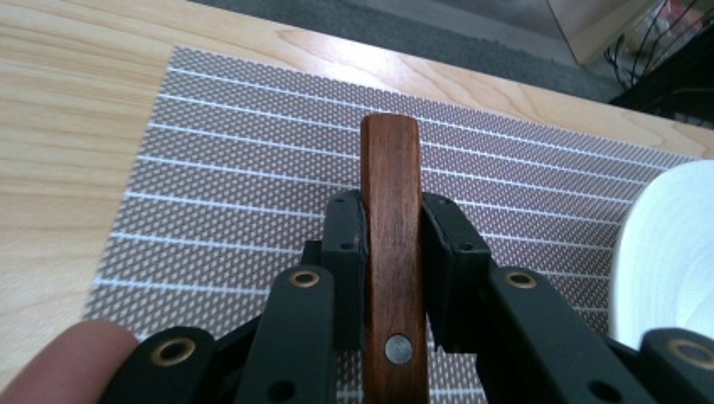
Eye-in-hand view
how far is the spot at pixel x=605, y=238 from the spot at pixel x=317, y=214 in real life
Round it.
About 0.12 m.

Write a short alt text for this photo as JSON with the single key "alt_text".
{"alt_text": "Black gripper jaws holding a dark wooden piece above a striped woven mat on a light wood table"}

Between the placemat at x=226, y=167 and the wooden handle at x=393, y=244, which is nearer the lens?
The wooden handle.

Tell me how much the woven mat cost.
Can't tell from the photo

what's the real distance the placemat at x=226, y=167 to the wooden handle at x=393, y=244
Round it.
About 0.06 m.

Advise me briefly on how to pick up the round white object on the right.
Grip it gently by its rim

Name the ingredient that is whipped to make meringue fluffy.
Egg whites

